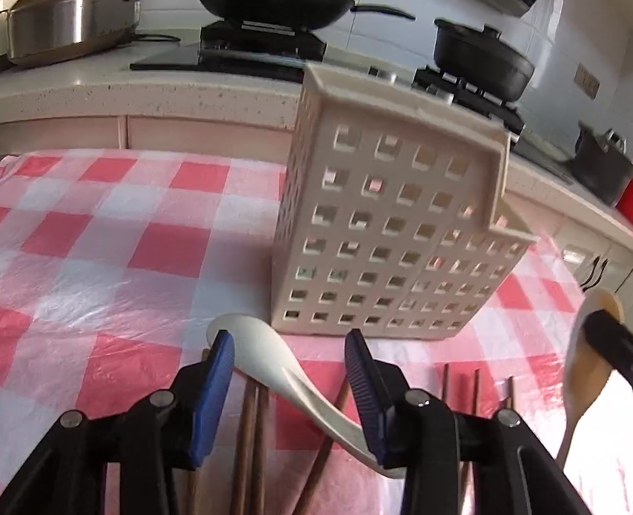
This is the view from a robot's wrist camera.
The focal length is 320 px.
| farther from viewpoint the surface at (181,243) vs the surface at (498,436) | The surface at (181,243). |
| the surface at (511,130) or the surface at (463,323) farther away | The surface at (511,130). |
| estimated 3D distance, the surface at (53,367) to the surface at (498,436) | 21.4 centimetres. |
| the surface at (53,367) depth (from camera) | 13.0 centimetres. |
| the surface at (201,187) z-depth | 29.9 centimetres. |
| the surface at (334,337) distance from viewpoint | 20.6 centimetres. |
| real distance the surface at (511,130) to the surface at (201,187) | 64.8 centimetres. |
